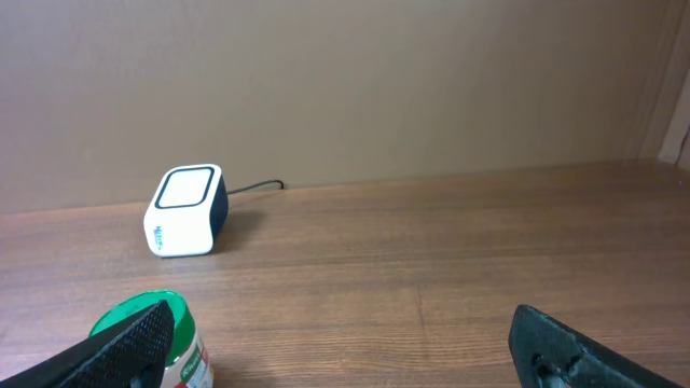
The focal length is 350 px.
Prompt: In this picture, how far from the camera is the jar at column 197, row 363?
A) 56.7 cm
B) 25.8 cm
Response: B

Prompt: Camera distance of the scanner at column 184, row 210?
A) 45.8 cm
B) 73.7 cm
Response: A

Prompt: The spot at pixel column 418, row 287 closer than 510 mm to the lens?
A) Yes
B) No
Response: A

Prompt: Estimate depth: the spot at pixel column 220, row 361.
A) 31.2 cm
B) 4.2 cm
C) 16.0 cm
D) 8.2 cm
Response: A

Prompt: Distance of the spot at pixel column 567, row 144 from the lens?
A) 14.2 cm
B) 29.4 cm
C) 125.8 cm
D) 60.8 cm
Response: D

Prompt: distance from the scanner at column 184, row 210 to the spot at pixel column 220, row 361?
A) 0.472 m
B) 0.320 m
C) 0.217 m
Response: C

